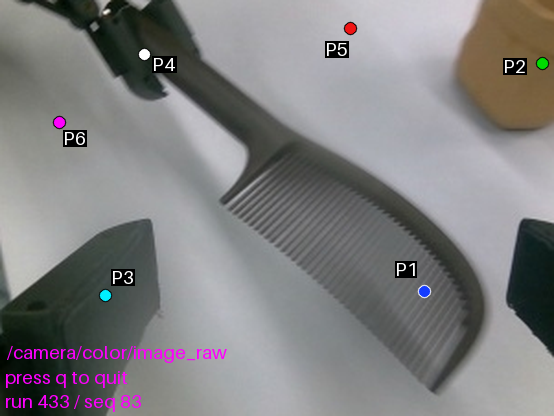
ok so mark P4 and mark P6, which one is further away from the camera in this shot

Mark P6.

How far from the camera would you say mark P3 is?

0.07 m.

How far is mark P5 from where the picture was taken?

0.31 m.

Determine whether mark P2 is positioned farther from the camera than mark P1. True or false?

True.

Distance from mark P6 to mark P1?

0.26 m.

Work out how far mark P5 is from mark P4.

0.18 m.

